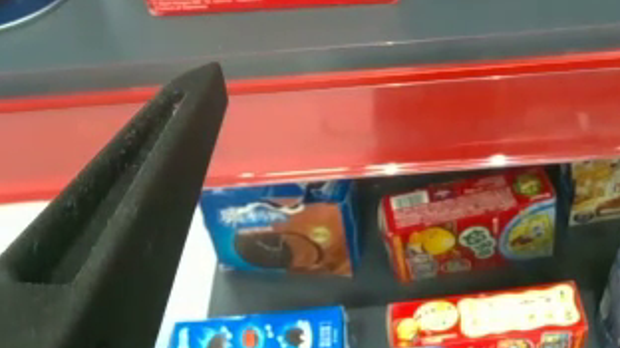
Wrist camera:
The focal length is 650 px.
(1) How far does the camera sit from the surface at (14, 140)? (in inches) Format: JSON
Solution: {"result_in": 9.8}
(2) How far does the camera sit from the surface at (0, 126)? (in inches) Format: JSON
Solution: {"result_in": 9.7}
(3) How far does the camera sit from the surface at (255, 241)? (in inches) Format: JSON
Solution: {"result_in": 24.9}
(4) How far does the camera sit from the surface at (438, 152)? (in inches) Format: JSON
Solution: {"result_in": 9.1}
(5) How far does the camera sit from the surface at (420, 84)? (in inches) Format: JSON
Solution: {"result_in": 8.7}
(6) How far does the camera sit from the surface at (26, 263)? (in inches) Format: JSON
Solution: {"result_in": 3.5}
